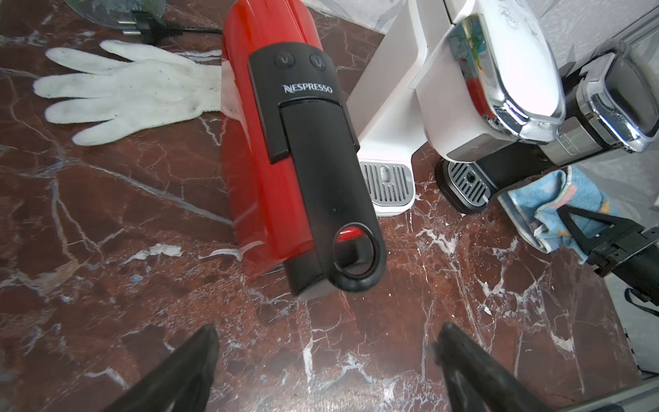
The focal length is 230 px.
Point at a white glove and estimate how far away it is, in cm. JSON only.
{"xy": [131, 89], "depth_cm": 29.6}
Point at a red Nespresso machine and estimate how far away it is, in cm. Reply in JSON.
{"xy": [285, 142], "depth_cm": 13.0}
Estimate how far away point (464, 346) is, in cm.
7.8
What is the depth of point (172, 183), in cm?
28.8
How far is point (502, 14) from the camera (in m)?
0.188
